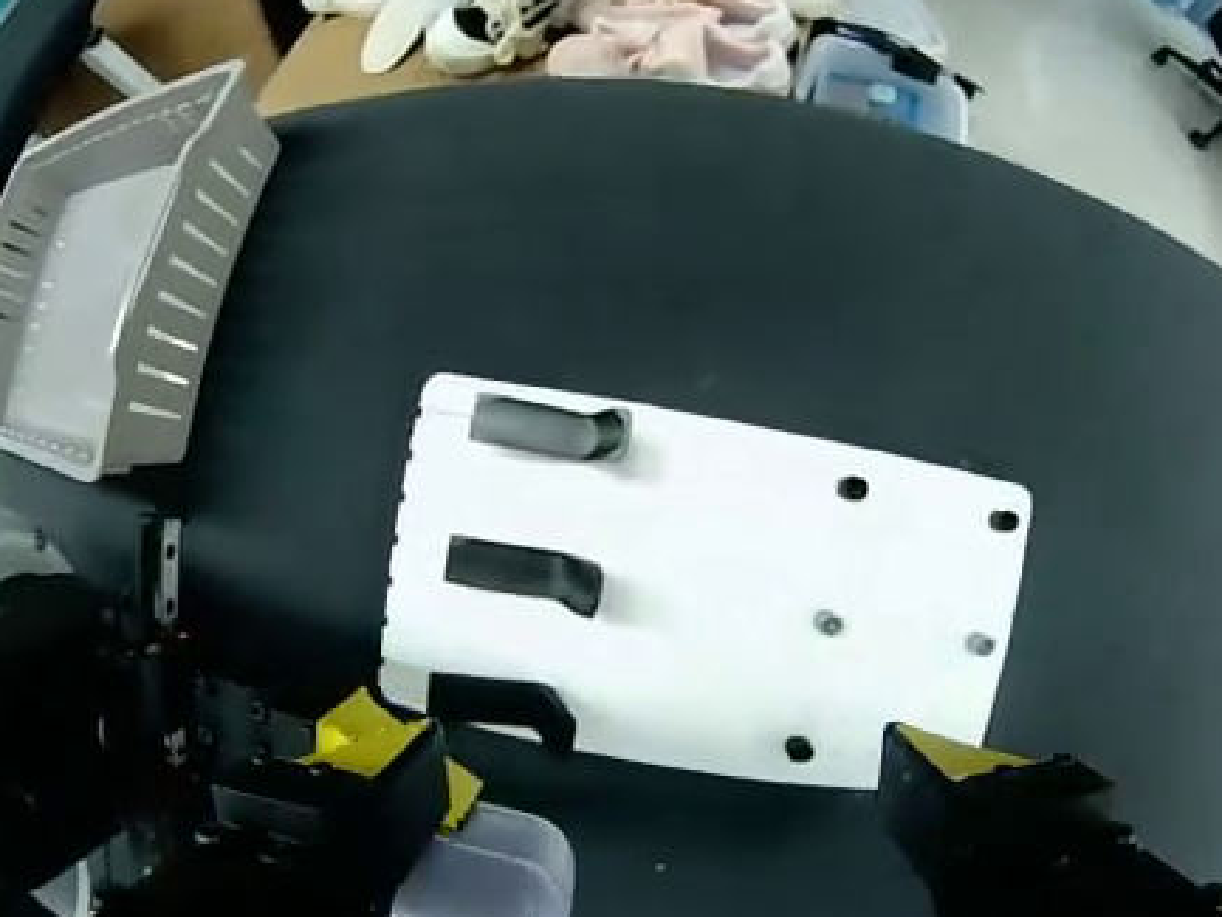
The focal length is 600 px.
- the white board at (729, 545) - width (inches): 6.3
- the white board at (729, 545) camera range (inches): 10.1
